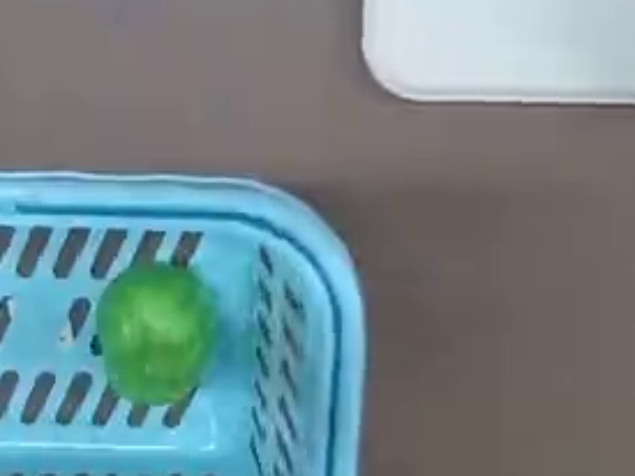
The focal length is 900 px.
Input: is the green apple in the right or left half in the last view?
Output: left
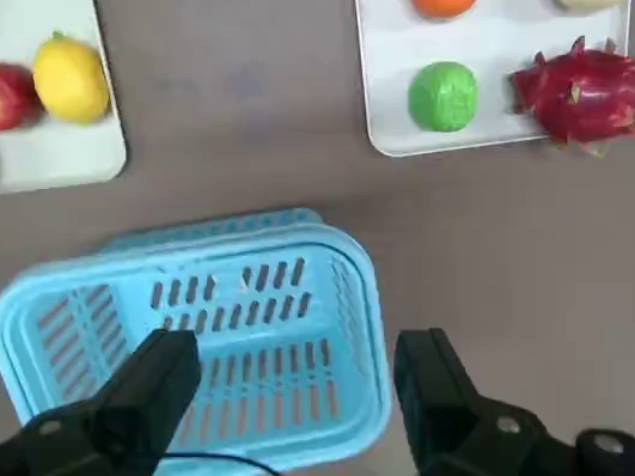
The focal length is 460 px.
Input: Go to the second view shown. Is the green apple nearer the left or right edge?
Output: right
